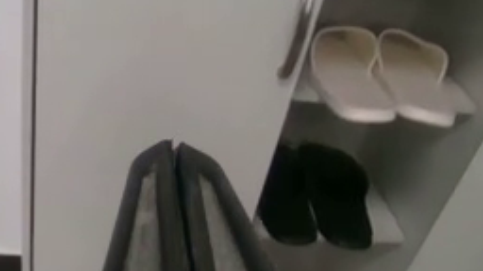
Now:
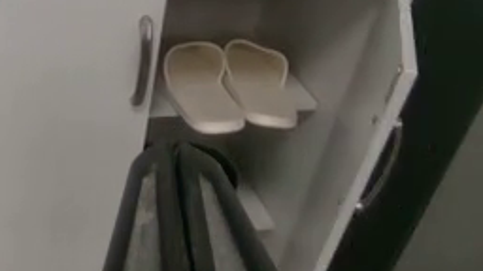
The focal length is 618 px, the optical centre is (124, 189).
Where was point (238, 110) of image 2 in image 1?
[389, 101]
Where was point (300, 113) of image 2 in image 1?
[458, 115]
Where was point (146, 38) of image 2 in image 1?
[305, 7]
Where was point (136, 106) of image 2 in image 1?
[283, 79]
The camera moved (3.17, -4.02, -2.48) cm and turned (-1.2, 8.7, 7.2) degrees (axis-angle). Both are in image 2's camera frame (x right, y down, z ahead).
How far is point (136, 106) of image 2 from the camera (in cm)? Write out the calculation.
In image 1: (283, 79)
Lens distortion: small
Corrected for the turn = (283, 79) rotated by (1.2, -8.7, -7.2) degrees = (171, 56)
Disparity in y = 56 - 106 = -50 px
Pixels from centre = 56 - 189 = -133 px
Depth = (focal length · move down - pixels from centre · move ahead) / disparity = (618 · (-4.02) - (-133) · (-2.48)) / (-50) = (-2484.36 - 329.84) / (-50) = -2814.2 / (-50) = 56.3 cm
